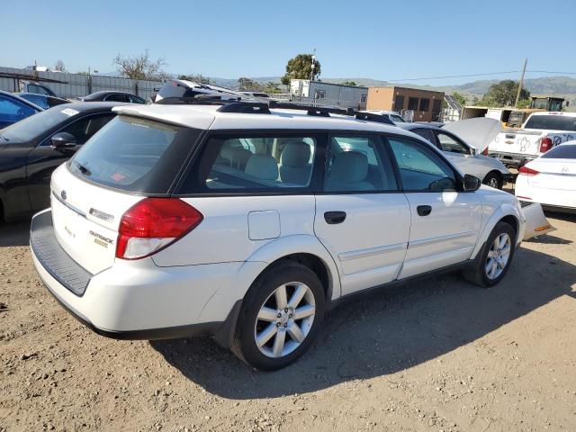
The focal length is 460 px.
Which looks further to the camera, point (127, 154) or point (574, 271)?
point (574, 271)

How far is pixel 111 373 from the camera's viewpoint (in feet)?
9.77

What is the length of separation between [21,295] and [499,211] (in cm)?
451

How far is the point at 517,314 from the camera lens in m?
4.40

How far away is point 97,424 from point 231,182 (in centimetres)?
155

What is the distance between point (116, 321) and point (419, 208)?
8.09 feet

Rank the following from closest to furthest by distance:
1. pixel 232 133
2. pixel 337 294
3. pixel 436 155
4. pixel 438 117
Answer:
1. pixel 232 133
2. pixel 337 294
3. pixel 436 155
4. pixel 438 117

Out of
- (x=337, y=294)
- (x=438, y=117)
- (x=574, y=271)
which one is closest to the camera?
(x=337, y=294)

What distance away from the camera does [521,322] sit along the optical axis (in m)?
4.23

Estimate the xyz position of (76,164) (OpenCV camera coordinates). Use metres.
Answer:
(-1.50, -0.37, 3.27)

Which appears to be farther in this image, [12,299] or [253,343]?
[12,299]

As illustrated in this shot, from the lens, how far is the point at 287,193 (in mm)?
2992

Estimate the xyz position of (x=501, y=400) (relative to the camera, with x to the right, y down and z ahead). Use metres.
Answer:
(1.42, 1.22, 3.07)

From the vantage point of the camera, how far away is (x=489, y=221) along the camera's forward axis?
458 centimetres

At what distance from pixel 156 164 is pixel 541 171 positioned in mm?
7528

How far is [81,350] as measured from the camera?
10.5ft

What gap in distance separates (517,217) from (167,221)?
3.98 metres

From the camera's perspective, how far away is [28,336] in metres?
3.29

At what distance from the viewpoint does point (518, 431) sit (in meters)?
2.80

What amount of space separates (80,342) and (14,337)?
46 cm

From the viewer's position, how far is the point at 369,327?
153 inches

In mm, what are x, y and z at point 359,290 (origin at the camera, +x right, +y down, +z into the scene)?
(555, 576, 3586)
